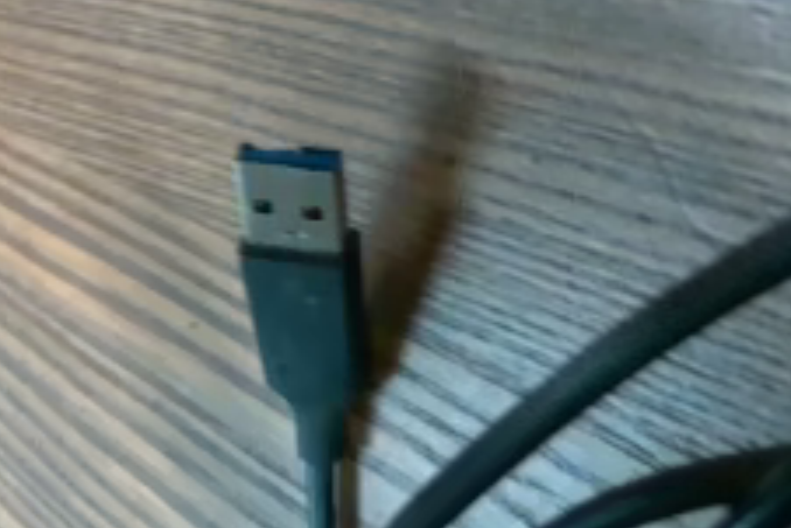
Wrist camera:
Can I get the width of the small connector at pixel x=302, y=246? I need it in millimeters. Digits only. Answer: 14
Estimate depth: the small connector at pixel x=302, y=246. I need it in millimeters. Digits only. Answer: 132
